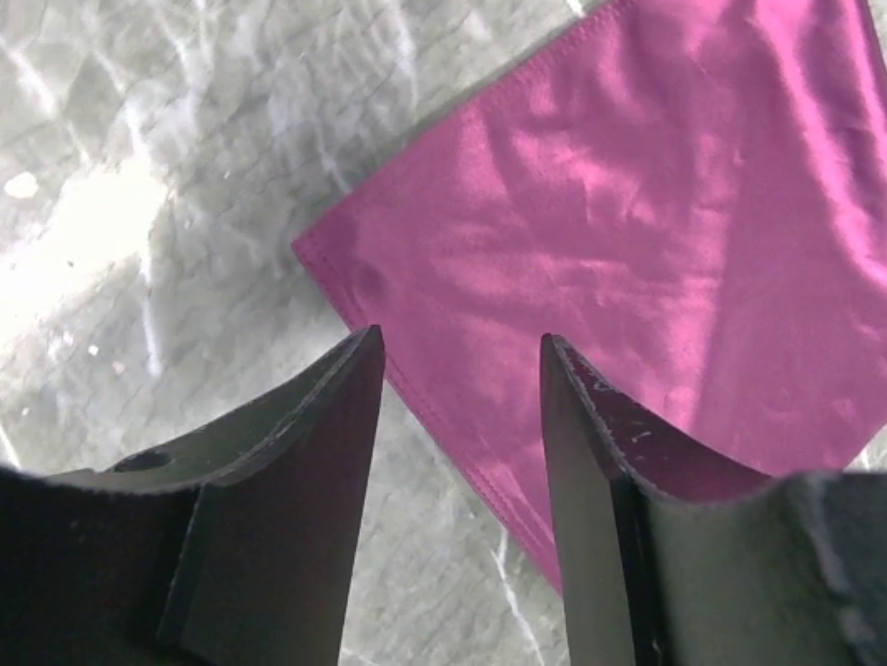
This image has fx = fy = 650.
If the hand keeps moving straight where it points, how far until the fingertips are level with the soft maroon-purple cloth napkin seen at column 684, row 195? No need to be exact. 116 millimeters
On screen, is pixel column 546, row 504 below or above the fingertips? Below
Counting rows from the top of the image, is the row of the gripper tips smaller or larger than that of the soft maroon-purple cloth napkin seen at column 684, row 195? Larger
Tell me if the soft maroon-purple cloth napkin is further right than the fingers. Yep
